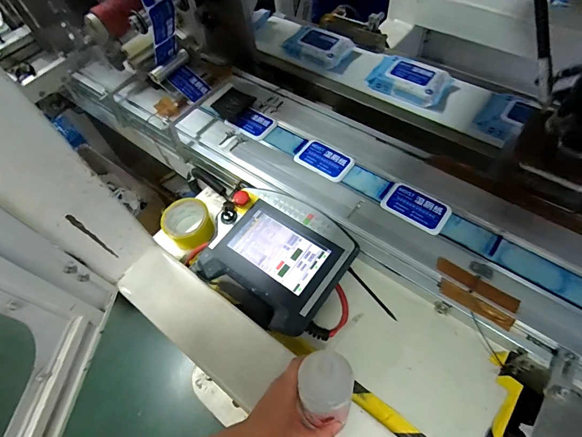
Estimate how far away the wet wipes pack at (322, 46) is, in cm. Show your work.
Edges: (287, 38), (350, 62)
Actual size ≈ 18.0 cm
Apparent size = √((350 − 287)² + (62 − 38)²) = 67 px
Focal length ≈ 340 px
Depth = focal length × actual size ÷ apparent size = 340 × 18.0 ÷ 67 = 91.3 cm
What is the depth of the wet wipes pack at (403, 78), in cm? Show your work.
Edges: (373, 68), (447, 95)
Actual size ≈ 19.0 cm
Apparent size = √((447 − 373)² + (95 − 68)²) = 79 px
Depth = focal length × actual size ÷ apparent size = 340 × 19.0 ÷ 79 = 81.8 cm
